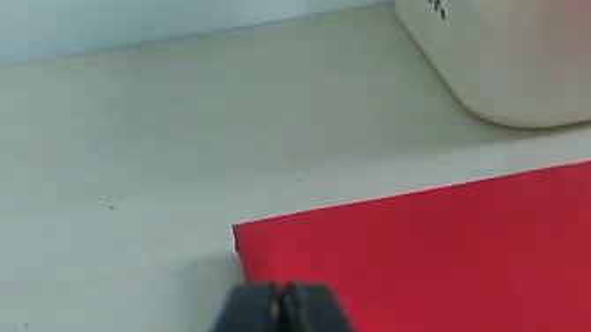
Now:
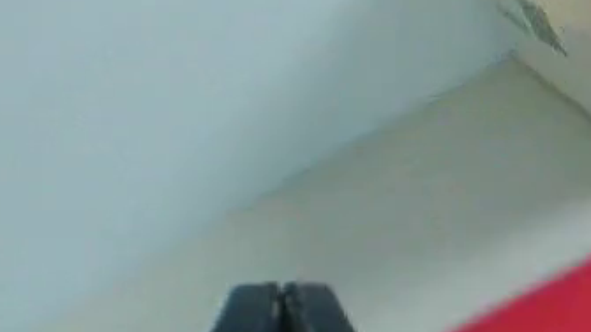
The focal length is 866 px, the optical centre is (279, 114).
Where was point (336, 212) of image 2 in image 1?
[173, 91]
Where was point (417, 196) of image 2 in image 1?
[257, 101]
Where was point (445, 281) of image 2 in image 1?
[261, 187]
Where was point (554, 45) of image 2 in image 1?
[437, 6]
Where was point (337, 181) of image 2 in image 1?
[183, 62]
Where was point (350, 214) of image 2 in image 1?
[186, 97]
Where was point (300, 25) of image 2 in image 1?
out of view
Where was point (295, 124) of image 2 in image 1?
out of view
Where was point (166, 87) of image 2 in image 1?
out of view
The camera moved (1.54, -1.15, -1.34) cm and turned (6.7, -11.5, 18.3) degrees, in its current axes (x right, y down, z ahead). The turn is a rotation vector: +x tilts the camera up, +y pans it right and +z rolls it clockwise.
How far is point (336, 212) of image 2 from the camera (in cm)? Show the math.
Same point in image 1: (173, 91)
Lens distortion: small
Without the rotation = (173, 91) rotated by (-6.7, 11.5, -18.3) degrees = (359, 198)
Parallax in x = 359 - 336 = 23 px
Pixels from centre = 359 - 279 = 80 px
Depth = (focal length × move right - pixels from centre × move ahead) / parallax = (866 × 1.54 - 80 × (-1.34)) / 23 = (1333.64 - (-107.2)) / 23 = 1440.84 / 23 = 62.6 cm
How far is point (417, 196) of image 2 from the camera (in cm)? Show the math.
Same point in image 1: (257, 101)
Lens distortion: small
Without the rotation = (257, 101) rotated by (-6.7, 11.5, -18.3) degrees = (443, 181)
Parallax in x = 443 - 417 = 26 px
Pixels from centre = 443 - 279 = 164 px
Depth = (focal length × move right - pixels from centre × move ahead) / parallax = (866 × 1.54 - 164 × (-1.34)) / 26 = (1333.64 - (-219.76)) / 26 = 1553.4 / 26 = 59.7 cm
